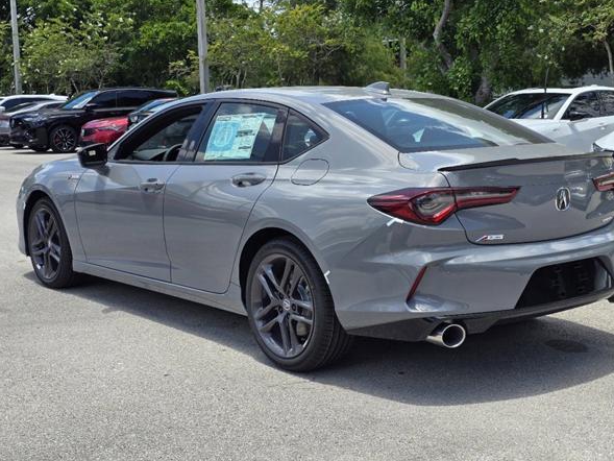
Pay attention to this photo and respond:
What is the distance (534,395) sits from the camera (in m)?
4.46

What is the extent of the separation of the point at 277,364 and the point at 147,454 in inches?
49.4

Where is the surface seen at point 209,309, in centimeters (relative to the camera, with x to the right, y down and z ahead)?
(-71, 57, 650)

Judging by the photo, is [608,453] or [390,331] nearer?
[608,453]

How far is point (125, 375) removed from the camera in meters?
4.98

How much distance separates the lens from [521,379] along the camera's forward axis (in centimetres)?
473

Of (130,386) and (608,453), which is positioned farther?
(130,386)

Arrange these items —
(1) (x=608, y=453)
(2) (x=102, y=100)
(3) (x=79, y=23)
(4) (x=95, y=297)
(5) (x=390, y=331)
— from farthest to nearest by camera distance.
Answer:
(3) (x=79, y=23), (2) (x=102, y=100), (4) (x=95, y=297), (5) (x=390, y=331), (1) (x=608, y=453)

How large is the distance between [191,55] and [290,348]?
104 ft

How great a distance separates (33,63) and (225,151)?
36322 millimetres

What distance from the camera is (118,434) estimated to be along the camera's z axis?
13.5 feet

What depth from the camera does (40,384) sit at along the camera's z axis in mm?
4881

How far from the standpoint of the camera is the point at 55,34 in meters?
39.1

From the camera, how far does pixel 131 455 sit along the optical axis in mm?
3890

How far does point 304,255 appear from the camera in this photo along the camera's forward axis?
4.77 metres

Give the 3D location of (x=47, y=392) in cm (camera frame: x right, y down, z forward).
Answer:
(-137, 86, 474)

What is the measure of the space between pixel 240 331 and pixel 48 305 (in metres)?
1.69

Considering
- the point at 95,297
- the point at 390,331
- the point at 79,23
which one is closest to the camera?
the point at 390,331

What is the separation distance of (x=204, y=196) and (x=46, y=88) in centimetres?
4023

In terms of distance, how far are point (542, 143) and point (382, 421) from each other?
200 cm

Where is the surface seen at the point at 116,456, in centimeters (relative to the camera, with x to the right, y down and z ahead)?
(-82, 97, 388)

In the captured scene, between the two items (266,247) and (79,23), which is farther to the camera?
(79,23)

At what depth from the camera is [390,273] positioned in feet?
14.4
